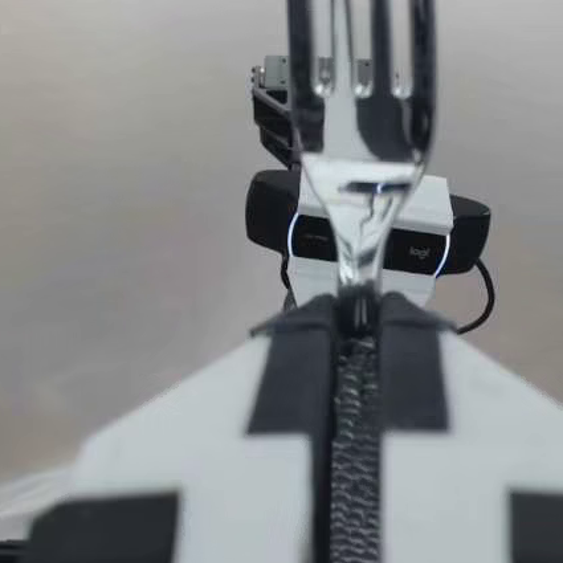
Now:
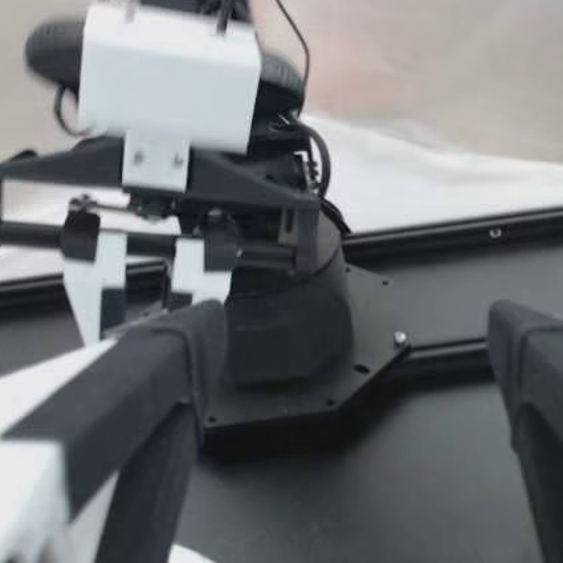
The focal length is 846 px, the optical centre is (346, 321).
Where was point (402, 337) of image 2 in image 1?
out of view
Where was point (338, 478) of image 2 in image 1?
out of view
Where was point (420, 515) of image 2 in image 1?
out of view
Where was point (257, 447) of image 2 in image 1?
out of view
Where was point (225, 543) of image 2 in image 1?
out of view
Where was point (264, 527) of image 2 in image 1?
out of view
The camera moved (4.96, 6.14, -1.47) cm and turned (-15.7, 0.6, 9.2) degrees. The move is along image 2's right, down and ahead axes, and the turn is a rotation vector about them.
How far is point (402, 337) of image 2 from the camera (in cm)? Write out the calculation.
Match in image 1: out of view, so can't triangulate
Estimated depth: about 58.9 cm
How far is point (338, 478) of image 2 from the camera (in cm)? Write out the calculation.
Match in image 1: out of view, so can't triangulate
Estimated depth: about 52.2 cm
